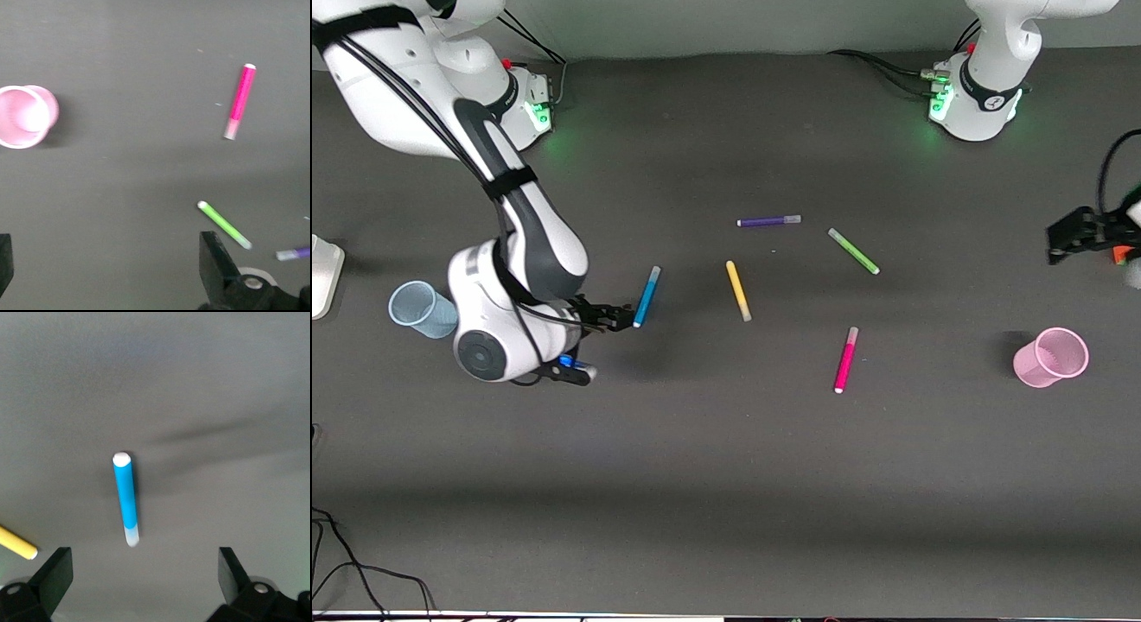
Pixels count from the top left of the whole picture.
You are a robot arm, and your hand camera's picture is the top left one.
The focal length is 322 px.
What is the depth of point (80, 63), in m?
0.534
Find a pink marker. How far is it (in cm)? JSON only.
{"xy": [240, 102], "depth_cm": 54.9}
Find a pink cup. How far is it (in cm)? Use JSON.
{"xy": [19, 116], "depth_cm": 53.9}
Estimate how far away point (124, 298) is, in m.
0.618
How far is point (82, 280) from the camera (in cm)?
60.6
